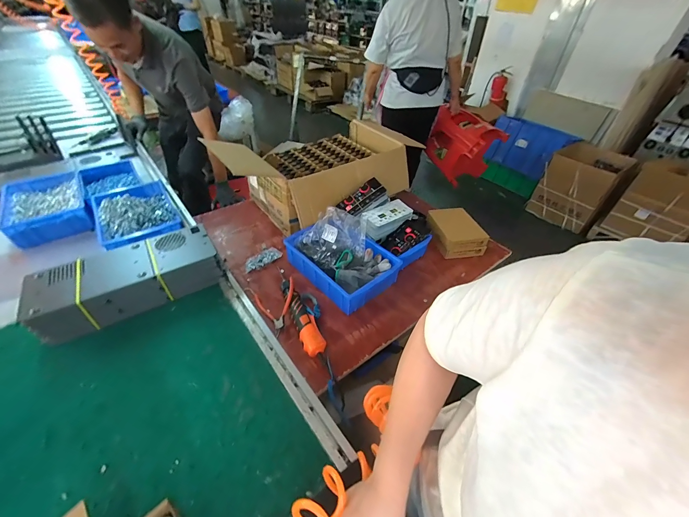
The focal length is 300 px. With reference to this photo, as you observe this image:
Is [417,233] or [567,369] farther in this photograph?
[417,233]

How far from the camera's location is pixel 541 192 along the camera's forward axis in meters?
2.30

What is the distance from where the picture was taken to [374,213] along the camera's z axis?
0.89 m

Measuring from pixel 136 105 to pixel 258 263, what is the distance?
4.226 feet

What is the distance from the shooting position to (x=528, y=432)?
19.1cm

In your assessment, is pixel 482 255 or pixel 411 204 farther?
pixel 411 204

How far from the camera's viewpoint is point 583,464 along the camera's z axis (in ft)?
0.54

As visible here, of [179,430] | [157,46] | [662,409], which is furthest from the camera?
[157,46]

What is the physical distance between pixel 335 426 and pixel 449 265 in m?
0.58

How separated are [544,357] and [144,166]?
4.884ft

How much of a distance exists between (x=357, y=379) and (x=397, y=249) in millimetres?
482

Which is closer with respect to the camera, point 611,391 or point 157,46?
point 611,391

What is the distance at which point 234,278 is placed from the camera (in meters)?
0.83

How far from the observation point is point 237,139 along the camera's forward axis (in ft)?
6.90

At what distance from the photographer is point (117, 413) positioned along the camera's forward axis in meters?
0.56

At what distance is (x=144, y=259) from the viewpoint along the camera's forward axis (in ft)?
2.38

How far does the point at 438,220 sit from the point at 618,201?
1.90m

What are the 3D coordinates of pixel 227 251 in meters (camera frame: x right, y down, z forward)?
(-0.368, -0.020, 0.944)

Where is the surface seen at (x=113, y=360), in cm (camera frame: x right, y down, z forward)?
(-47.9, 21.2, 62.2)

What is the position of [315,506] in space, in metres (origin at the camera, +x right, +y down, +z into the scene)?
(-0.032, 0.277, 0.335)

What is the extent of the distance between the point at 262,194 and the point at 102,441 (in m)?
0.73

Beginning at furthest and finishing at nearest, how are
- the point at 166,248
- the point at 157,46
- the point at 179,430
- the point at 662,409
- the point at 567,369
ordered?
the point at 157,46, the point at 166,248, the point at 179,430, the point at 567,369, the point at 662,409

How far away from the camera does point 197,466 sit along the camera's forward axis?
0.50 m
